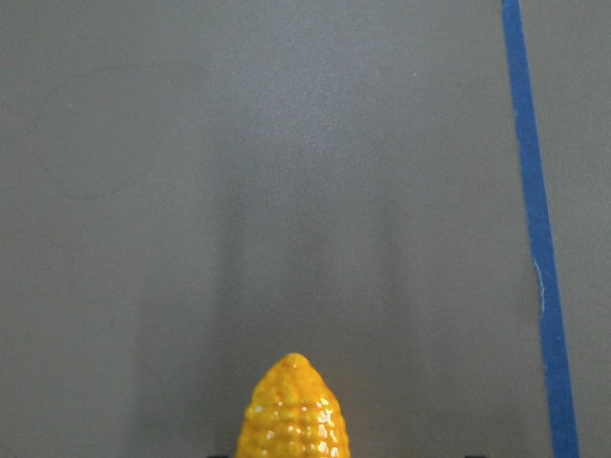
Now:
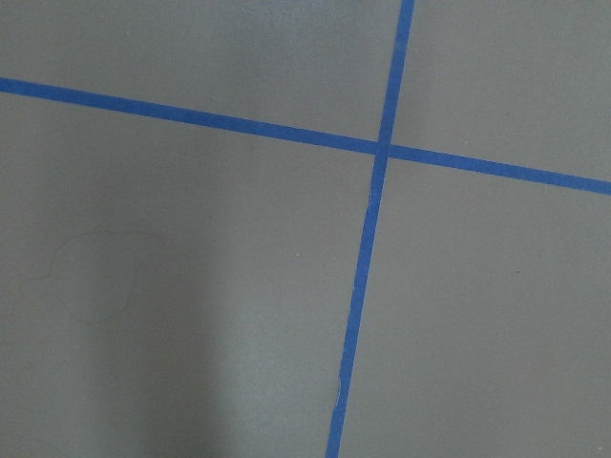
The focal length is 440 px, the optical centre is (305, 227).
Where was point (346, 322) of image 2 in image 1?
[518, 173]
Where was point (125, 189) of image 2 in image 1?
[155, 16]
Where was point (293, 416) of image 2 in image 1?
[466, 348]
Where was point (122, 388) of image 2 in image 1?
[142, 314]
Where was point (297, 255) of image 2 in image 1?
[415, 80]
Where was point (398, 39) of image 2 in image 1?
out of view
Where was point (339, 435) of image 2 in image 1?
[564, 382]
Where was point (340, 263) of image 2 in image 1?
[484, 87]
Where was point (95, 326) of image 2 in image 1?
[100, 207]
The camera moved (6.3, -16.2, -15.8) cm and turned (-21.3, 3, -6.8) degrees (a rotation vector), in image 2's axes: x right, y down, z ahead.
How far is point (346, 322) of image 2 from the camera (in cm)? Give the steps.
Match in image 1: (518, 173)
Lens distortion: small
Without the rotation = (518, 173) rotated by (21.3, -3, 6.8) degrees = (528, 23)
Disparity in y = 23 - 322 = -299 px
Pixels from centre = 23 - 227 = -204 px
Depth = (focal length * move down - pixels from centre * move ahead) / disparity = (440 * (-16.2) - (-204) * (-15.8)) / (-299) = (-7128 - 3223.2) / (-299) = -10351.2 / (-299) = 34.6 cm
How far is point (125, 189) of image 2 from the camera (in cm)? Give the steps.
Match in image 1: (155, 16)
Lens distortion: small
Without the rotation = (155, 16) rotated by (21.3, -3, 6.8) degrees = (121, -280)
Disparity in y = -280 - 189 = -469 px
Pixels from centre = -280 - 227 = -507 px
Depth = (focal length * move down - pixels from centre * move ahead) / disparity = (440 * (-16.2) - (-507) * (-15.8)) / (-469) = (-7128 - 8010.6) / (-469) = -15138.6 / (-469) = 32.3 cm
